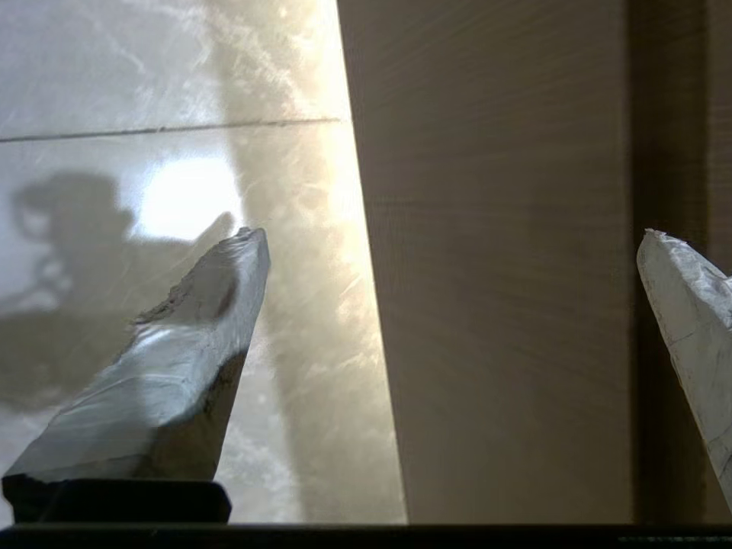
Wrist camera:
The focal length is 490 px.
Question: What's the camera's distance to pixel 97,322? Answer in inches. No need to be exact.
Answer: Roughly 21 inches

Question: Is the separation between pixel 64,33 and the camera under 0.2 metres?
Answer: No

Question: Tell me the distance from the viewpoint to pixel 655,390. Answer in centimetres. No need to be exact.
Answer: Roughly 18 centimetres

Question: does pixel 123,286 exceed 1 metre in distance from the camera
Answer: No

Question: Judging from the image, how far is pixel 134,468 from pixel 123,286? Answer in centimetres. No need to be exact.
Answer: Roughly 52 centimetres

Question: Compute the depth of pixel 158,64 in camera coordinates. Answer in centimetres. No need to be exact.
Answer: Roughly 53 centimetres

